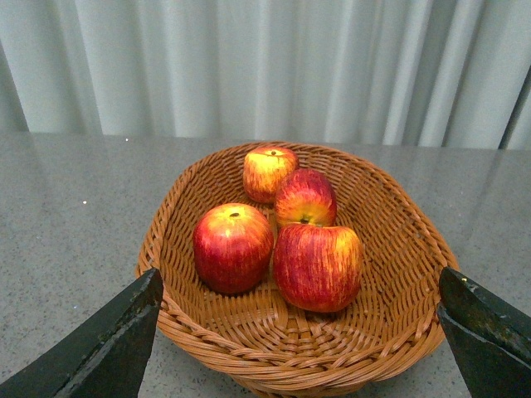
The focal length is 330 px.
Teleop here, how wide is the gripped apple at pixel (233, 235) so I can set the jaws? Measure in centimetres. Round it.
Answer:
6 centimetres
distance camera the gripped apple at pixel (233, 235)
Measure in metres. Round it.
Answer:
0.26 metres
